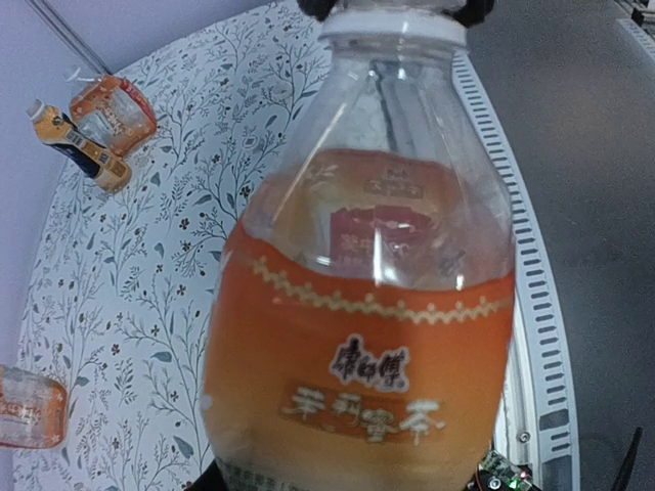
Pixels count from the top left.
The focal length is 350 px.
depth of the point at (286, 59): 52.6 centimetres
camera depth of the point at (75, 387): 39.4 centimetres
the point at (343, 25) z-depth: 5.9 centimetres
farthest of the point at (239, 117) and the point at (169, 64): the point at (169, 64)
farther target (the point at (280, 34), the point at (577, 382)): the point at (280, 34)
